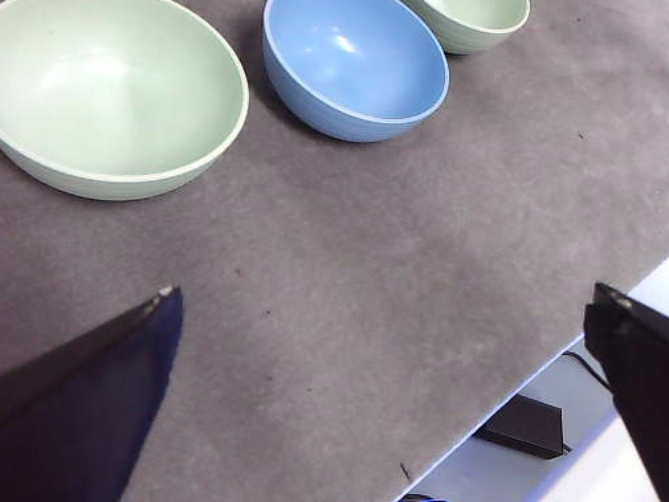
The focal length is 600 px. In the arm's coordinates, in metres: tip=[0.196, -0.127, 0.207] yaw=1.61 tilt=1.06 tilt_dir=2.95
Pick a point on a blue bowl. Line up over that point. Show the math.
Blue bowl: pixel (355, 64)
Going straight down, the gripper lands at: (225, 492)
Gap right in the image: about 0.052 m
Gap up in the image: about 0.307 m
Image right, in the arm's axes = (cos(yaw), sin(yaw)) = (cos(1.61), sin(1.61)) = (-0.039, 0.999)
Image up, in the arm's axes = (-sin(yaw), cos(yaw)) = (-0.999, -0.039)
Move = gap right * image right + gap up * image up = 0.052 * (-0.039, 0.999) + 0.307 * (-0.999, -0.039) = (-0.309, 0.040) m
Target = tip + move = (0.196, -0.127) + (-0.309, 0.040) = (-0.113, -0.087) m
Distance to move = sqrt((-0.309)^2 + 0.040^2) = 0.312 m
Lined up to begin with (within 0.02 m)? 0.312 >= 0.02, so no
